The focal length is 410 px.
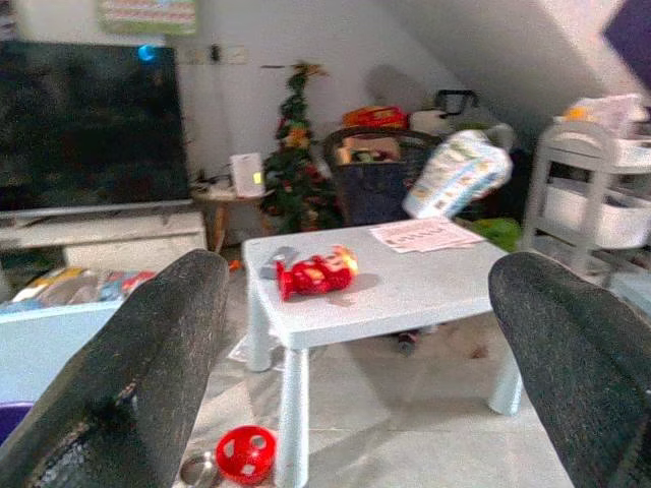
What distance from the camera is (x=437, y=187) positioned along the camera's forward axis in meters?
1.43

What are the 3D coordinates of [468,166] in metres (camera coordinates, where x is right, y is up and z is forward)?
(0.487, 0.241, 1.402)

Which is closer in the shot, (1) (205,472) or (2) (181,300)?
(2) (181,300)

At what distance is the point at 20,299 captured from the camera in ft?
3.70

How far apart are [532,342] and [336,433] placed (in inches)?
44.83

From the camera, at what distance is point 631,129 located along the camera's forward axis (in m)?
1.36

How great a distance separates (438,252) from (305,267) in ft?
1.39

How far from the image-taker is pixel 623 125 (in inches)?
52.87

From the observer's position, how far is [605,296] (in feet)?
0.24

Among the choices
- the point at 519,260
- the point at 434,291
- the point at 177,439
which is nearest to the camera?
the point at 177,439

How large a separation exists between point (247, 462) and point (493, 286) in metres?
1.06

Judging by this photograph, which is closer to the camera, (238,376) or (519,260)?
(519,260)

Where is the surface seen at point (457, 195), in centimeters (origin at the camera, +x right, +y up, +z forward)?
(44.7, 14.1, 139.5)

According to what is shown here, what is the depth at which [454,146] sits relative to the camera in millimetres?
1472

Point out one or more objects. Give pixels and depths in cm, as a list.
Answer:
- red packet [315,273]: 89.3 cm
- red perforated ball [246,453]: 101.1 cm

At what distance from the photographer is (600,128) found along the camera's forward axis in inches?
54.09

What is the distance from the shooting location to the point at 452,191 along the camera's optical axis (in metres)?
1.40

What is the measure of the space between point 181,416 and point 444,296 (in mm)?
903
